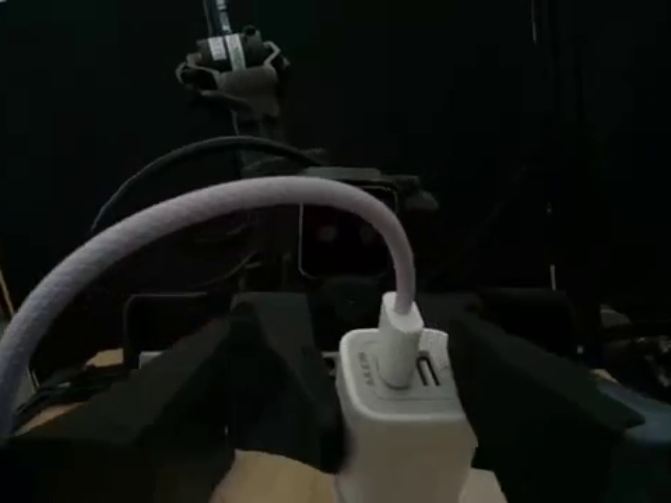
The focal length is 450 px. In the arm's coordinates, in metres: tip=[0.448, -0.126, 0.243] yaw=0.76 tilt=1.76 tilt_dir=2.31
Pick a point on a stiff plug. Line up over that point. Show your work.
Stiff plug: at (400, 329)
Going straight down, the gripper lands at: (350, 390)
Gap right in the image ≈ 0.014 m
Gap up in the image ≈ -0.001 m
Image right, in the arm's axes = (cos(yaw), sin(yaw)) = (cos(0.76), sin(0.76)) = (0.725, 0.689)
Image up, in the arm's axes = (-sin(yaw), cos(yaw)) = (-0.689, 0.725)
Move = gap right · image right + gap up · image up = 0.014 · (0.725, 0.689) + (-0.001) · (-0.689, 0.725) = (0.011, 0.009) m
Goal = tip + move = (0.448, -0.126) + (0.011, 0.009) = (0.459, -0.117) m
Distance to move = √(0.011² + 0.009²) = 0.014 m
Lined up before moving (within 0.02 m)? 0.014 < 0.02, so yes
